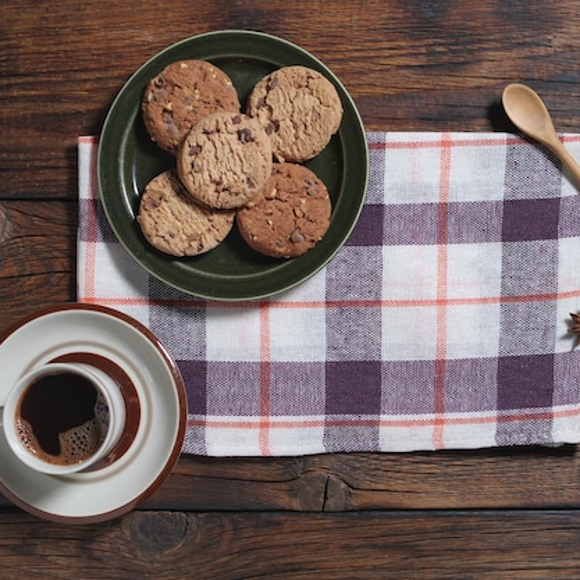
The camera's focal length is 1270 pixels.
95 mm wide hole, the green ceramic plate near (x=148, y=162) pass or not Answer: no
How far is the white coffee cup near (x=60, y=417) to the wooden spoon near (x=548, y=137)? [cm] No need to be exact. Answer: About 37 cm.
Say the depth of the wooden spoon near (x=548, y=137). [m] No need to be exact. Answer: It's about 0.86 m away.
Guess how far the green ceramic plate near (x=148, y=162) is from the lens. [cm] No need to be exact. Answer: Close to 84 cm.
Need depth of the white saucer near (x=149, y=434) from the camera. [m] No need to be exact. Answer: Its depth is about 0.83 m.
